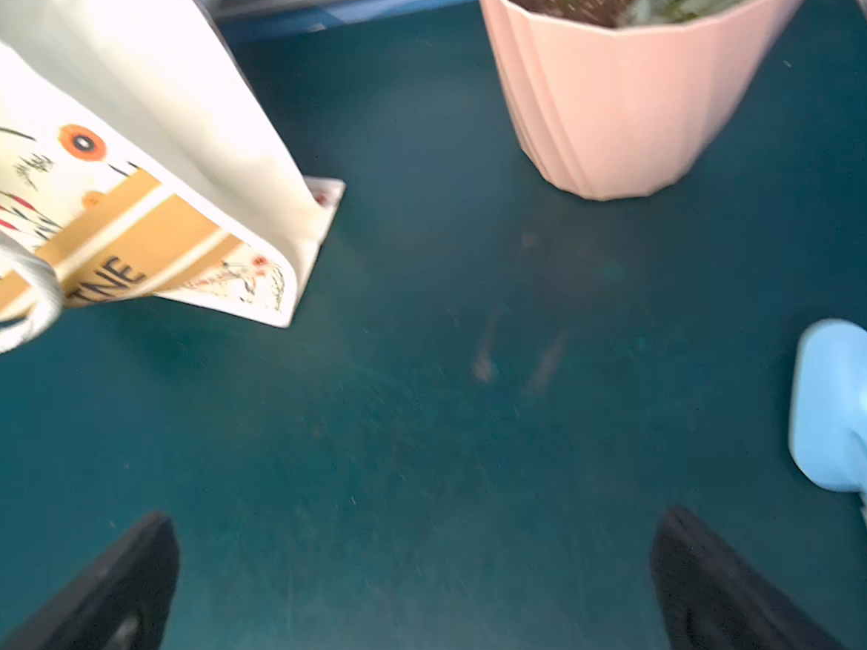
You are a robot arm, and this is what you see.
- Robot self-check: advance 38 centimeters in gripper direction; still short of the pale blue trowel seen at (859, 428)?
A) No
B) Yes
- A) No
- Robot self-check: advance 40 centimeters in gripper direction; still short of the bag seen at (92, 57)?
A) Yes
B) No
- B) No
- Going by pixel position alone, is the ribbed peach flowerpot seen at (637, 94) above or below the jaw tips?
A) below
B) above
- B) above
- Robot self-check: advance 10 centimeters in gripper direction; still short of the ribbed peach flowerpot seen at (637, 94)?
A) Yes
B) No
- A) Yes
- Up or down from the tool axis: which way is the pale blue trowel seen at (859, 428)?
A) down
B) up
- A) down
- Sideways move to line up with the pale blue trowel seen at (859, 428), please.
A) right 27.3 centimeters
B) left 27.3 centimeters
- A) right 27.3 centimeters
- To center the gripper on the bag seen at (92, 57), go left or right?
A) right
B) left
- B) left
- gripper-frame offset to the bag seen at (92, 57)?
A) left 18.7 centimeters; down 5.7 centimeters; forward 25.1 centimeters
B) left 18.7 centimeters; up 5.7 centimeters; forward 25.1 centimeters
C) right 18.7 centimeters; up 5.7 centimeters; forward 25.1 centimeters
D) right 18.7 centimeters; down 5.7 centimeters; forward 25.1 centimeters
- B) left 18.7 centimeters; up 5.7 centimeters; forward 25.1 centimeters
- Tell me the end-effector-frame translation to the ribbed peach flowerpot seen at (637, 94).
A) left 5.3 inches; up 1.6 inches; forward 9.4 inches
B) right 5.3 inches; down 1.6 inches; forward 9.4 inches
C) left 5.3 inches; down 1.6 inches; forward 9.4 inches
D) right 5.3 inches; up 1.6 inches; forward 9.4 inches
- D) right 5.3 inches; up 1.6 inches; forward 9.4 inches
